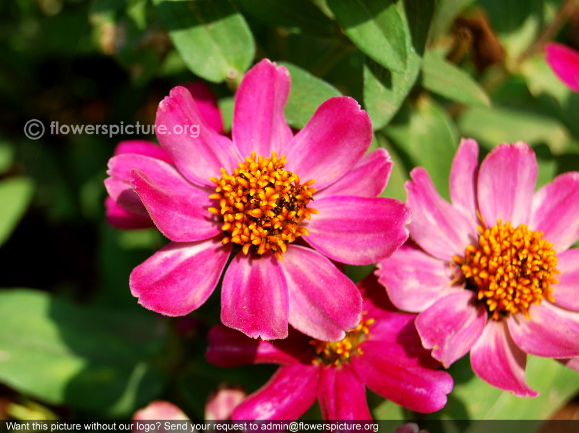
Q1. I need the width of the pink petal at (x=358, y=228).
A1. 1.0 centimetres

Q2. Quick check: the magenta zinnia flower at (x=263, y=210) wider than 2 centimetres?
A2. yes

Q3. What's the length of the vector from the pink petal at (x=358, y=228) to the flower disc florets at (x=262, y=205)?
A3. 1.5 centimetres

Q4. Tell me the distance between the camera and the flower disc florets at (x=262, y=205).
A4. 13.5 centimetres

